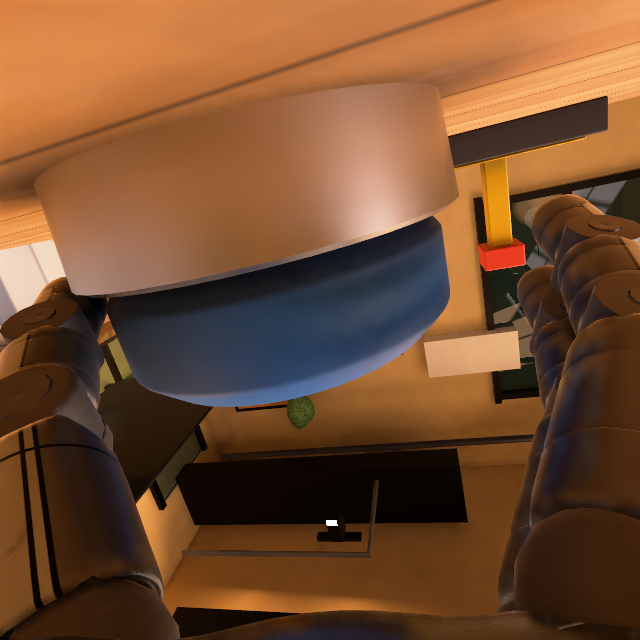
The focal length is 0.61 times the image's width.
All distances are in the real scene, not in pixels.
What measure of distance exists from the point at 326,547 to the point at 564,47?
4.21 metres

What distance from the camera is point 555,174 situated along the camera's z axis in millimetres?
3133

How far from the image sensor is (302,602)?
3.26 meters

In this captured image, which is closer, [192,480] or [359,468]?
[359,468]

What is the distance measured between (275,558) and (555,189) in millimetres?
3972

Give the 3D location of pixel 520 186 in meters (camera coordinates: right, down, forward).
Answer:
(1.606, -1.069, 3.211)

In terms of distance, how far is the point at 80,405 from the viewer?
3.14 inches

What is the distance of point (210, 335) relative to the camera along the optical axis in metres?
0.09

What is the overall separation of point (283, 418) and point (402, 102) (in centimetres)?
458.3

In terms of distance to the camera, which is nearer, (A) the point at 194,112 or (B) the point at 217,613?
(A) the point at 194,112

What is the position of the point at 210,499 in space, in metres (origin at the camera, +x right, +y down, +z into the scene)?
(-1.107, 1.815, 4.054)

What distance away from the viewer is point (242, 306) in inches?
3.46

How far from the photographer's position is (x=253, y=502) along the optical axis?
394.8cm

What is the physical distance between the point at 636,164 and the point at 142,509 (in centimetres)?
491.2

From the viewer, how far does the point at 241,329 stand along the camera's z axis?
0.294 ft

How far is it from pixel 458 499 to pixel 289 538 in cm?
165.8

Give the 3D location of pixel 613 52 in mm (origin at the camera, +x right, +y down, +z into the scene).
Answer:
(85, -78, 117)

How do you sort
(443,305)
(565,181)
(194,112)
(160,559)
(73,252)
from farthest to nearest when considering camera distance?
(160,559), (565,181), (443,305), (73,252), (194,112)

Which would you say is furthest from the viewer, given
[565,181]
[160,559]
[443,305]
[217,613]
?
[160,559]

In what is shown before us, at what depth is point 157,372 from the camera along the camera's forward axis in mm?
103

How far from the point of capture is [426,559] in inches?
132.47

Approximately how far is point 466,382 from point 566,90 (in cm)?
398.7
